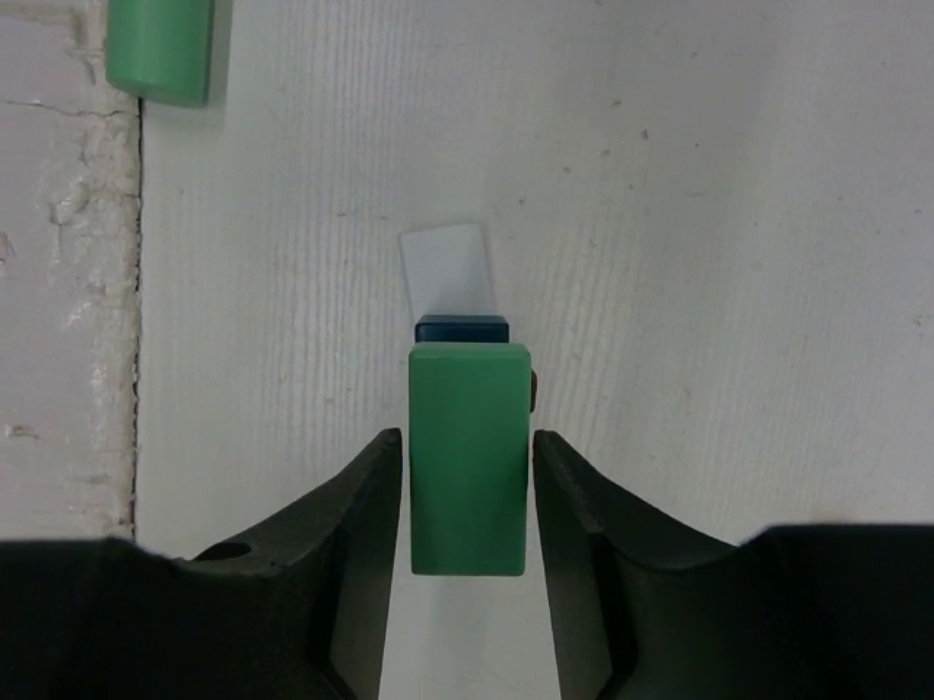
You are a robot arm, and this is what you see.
For a person facing the camera, which one is on their right, the green block at (x=469, y=387) or the green cylinder at (x=156, y=37)?
The green cylinder
Suppose the blue block at (x=432, y=328) stays put and the green cylinder at (x=156, y=37) is blown away from it. Would the green cylinder at (x=156, y=37) drift to the right in the photo?
No
